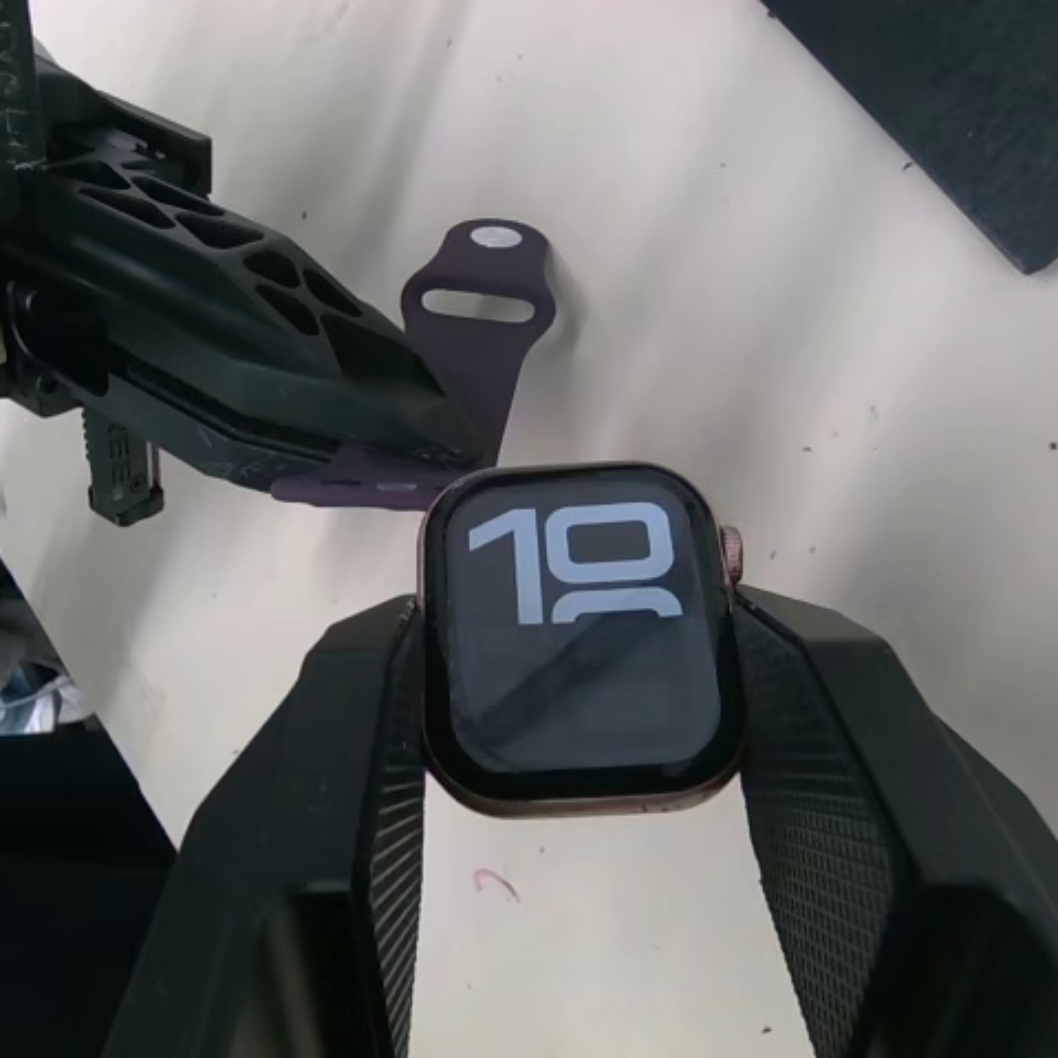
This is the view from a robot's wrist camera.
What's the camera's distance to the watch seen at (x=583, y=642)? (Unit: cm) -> 9
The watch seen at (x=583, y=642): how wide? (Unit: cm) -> 3
